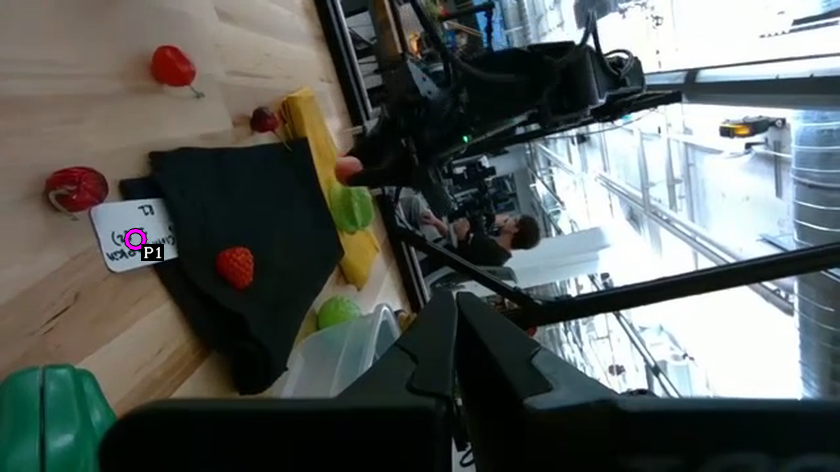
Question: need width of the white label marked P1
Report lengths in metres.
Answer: 0.040 m

